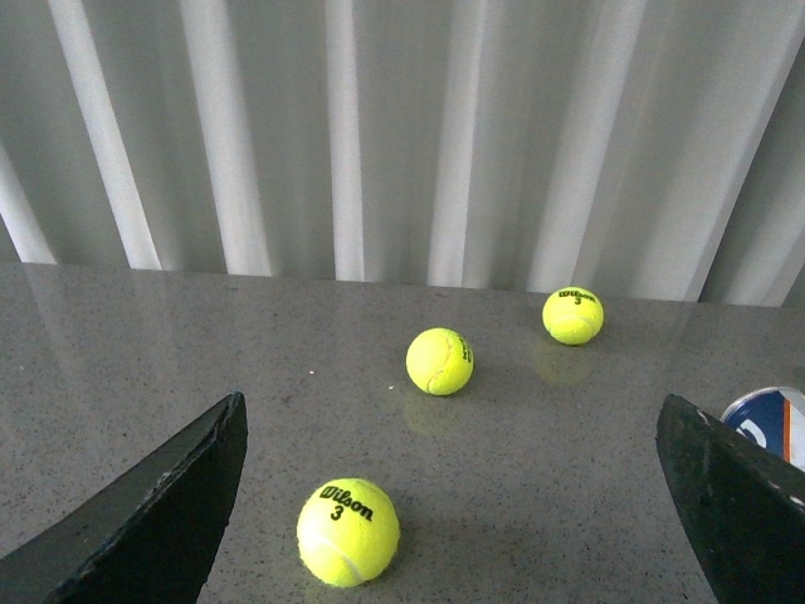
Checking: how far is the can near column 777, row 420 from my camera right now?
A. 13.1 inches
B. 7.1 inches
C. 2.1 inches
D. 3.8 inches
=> A
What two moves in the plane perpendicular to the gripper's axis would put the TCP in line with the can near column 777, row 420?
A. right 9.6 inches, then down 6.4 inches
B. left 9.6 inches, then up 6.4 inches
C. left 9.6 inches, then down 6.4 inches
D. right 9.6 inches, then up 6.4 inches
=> A
